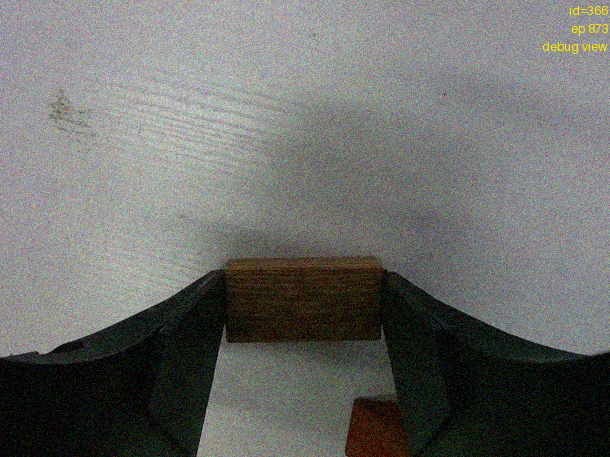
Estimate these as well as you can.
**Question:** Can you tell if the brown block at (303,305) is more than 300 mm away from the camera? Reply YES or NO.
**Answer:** NO.

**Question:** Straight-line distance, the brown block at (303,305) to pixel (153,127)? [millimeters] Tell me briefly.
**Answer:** ~87 mm

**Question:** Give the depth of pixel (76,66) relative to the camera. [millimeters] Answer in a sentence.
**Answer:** I'd estimate 136 mm.

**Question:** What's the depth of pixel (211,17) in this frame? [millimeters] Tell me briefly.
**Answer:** Around 135 mm.

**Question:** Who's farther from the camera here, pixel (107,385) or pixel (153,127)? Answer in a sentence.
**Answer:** It would be pixel (153,127).

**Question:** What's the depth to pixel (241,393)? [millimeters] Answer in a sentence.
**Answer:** It's roughly 162 mm from the lens.

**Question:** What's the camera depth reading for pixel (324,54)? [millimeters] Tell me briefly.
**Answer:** 138 mm from the camera.

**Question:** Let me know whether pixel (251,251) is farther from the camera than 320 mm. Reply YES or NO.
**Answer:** NO.

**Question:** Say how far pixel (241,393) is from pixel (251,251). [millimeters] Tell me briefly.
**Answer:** ~63 mm

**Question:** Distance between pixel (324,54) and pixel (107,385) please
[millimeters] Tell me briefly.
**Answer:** Looks like 125 mm.

